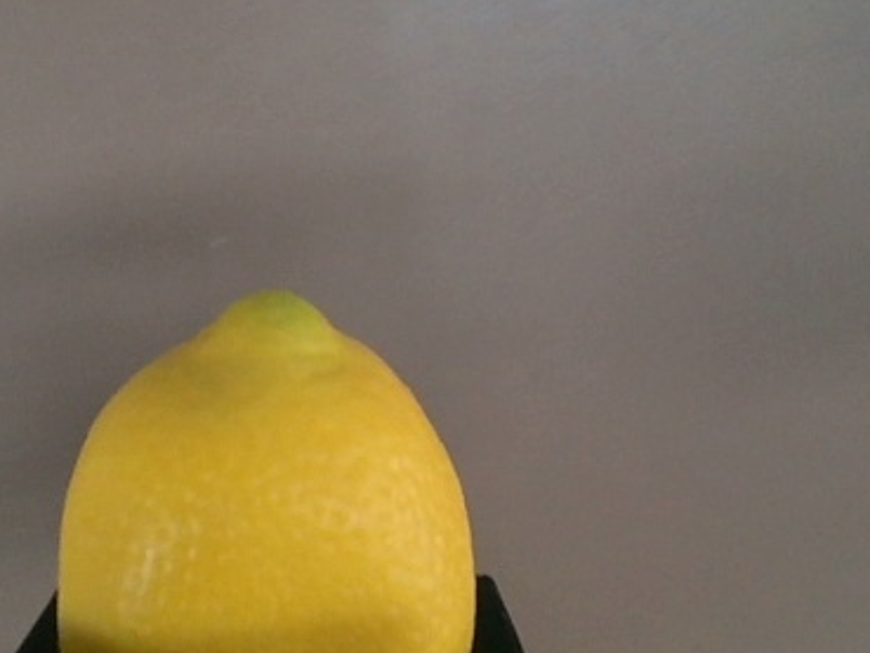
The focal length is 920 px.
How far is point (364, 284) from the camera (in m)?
0.352
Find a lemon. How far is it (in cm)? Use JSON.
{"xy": [267, 557], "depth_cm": 11.5}
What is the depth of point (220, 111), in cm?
33.9
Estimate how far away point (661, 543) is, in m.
0.374
